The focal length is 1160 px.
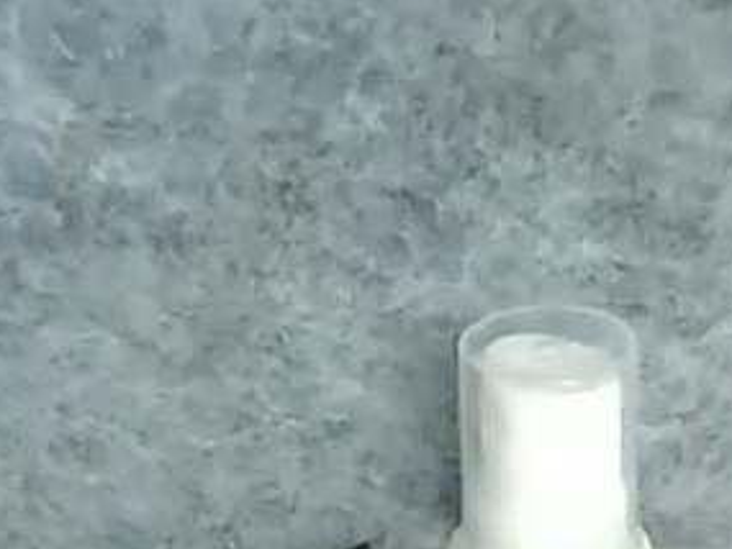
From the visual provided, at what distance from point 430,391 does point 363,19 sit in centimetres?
3.9

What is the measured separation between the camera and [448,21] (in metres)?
0.109

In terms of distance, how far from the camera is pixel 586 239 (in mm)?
116

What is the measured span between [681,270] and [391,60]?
3.6 cm

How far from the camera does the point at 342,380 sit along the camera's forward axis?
12.5 centimetres

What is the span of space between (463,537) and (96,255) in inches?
1.92

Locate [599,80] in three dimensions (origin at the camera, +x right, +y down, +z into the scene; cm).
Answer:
(2.2, -1.8, 10.9)

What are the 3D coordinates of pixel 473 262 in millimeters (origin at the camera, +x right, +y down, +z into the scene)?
(11, -1, 118)

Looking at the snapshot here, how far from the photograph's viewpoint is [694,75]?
108 mm

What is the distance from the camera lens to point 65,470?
134 mm

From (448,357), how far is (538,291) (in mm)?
12

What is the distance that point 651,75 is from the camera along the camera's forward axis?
0.356ft

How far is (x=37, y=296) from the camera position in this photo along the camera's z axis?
0.125 meters

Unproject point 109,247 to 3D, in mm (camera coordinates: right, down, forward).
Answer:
(-26, -3, 122)

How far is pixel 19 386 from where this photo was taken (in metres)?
0.130

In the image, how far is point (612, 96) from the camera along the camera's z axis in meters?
0.110

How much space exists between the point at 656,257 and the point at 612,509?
0.026 m
